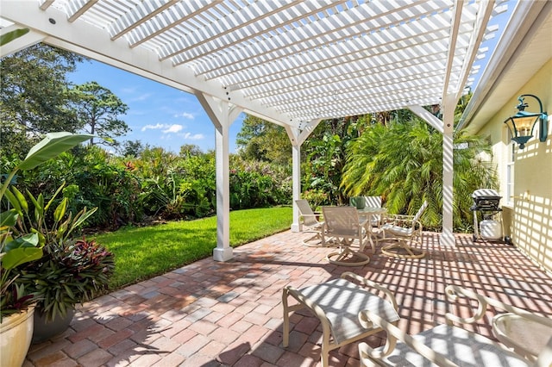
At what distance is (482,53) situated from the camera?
180 inches

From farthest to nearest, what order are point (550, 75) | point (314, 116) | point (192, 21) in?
1. point (314, 116)
2. point (550, 75)
3. point (192, 21)

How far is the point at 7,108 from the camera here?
924 centimetres

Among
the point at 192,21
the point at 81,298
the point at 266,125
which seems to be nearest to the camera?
the point at 81,298

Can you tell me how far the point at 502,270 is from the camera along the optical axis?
15.6 ft

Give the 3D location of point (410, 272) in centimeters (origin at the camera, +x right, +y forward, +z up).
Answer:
(225, 467, -149)

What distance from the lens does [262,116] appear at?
7.26 metres

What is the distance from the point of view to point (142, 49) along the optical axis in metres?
4.11

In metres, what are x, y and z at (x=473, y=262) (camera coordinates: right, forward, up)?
(3.66, 5.21, -1.47)

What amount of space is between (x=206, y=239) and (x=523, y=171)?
23.2ft

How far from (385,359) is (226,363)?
55.1 inches

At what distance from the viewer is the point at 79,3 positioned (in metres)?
2.98

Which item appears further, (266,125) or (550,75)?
(266,125)

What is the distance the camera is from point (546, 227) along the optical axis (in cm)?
459

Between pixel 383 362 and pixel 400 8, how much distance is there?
11.1 ft

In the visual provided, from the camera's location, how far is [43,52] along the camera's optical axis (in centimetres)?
1056

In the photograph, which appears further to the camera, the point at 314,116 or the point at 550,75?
the point at 314,116

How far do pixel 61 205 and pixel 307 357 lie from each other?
2946 millimetres

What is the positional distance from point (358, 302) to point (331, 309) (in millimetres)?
284

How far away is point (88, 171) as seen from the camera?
7.87 meters

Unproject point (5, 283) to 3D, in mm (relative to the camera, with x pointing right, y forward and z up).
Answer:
(-2144, 2227, -790)

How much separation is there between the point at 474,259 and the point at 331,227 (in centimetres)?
278

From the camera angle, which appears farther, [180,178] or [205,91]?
[180,178]
